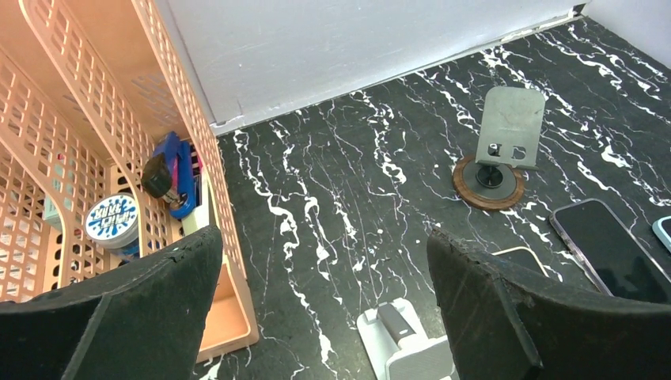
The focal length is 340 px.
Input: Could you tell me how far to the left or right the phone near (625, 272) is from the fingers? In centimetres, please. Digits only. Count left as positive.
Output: -34.4
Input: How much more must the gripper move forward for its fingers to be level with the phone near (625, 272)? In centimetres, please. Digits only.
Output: 9.7
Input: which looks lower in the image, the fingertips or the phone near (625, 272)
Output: the phone near (625, 272)
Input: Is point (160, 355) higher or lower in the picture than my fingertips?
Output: lower
